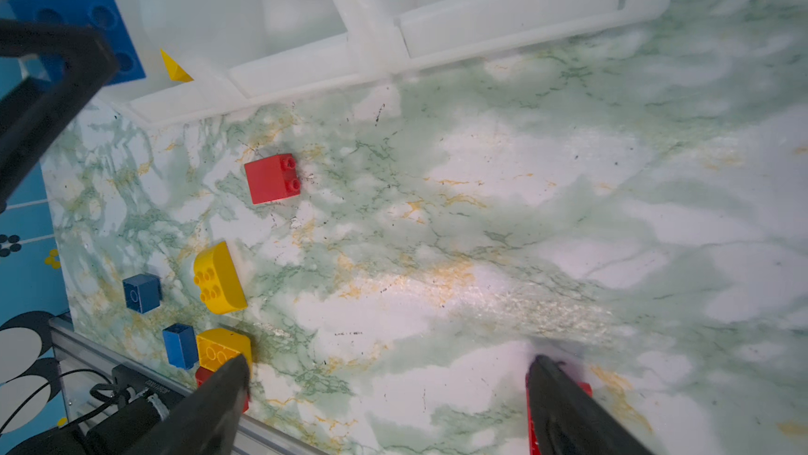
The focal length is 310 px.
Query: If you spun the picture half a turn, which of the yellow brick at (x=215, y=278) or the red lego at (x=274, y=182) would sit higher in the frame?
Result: the yellow brick
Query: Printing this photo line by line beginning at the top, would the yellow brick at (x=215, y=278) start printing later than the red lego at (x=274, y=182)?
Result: yes
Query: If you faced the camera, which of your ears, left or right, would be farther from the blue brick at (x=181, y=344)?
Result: left
